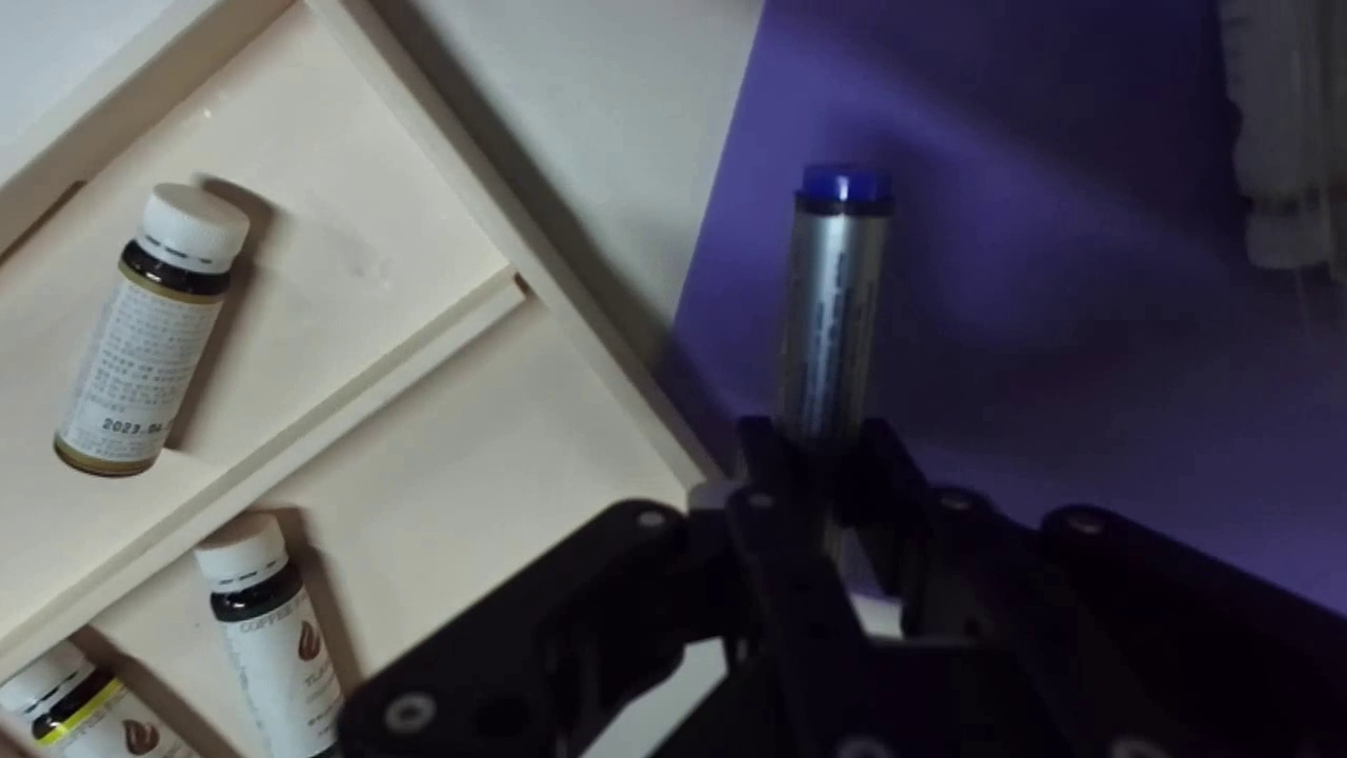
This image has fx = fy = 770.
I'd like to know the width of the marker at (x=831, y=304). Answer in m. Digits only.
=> 0.018
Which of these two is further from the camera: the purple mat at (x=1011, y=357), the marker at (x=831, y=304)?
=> purple mat
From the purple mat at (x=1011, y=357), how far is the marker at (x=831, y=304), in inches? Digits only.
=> 3.8
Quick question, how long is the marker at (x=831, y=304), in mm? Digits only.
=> 59
